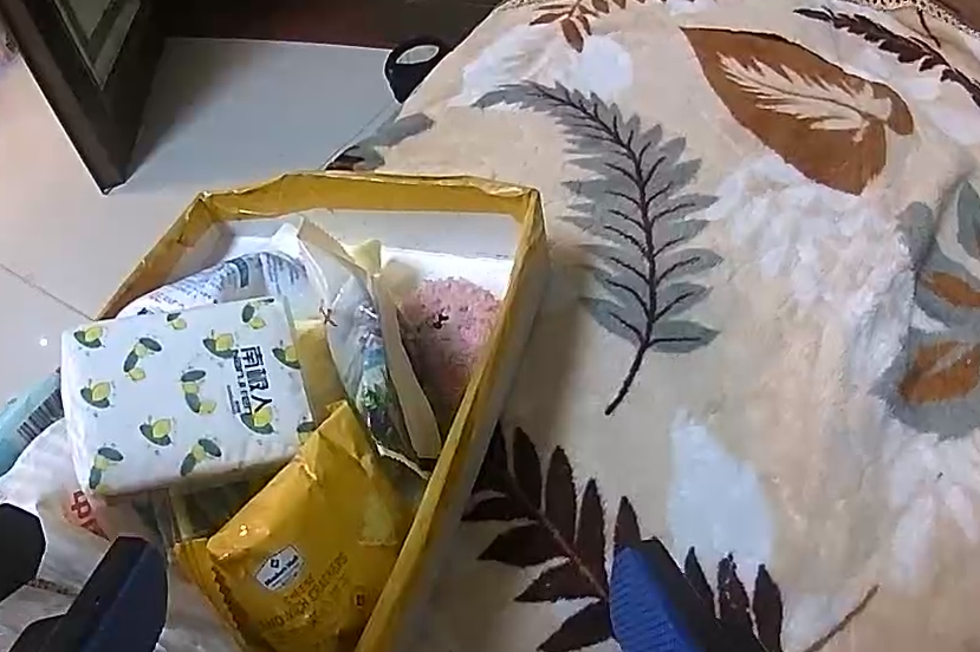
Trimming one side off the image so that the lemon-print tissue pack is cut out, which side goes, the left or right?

Left.

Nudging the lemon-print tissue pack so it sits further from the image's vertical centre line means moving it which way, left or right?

Left.

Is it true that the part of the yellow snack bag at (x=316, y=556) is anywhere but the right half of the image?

Yes.

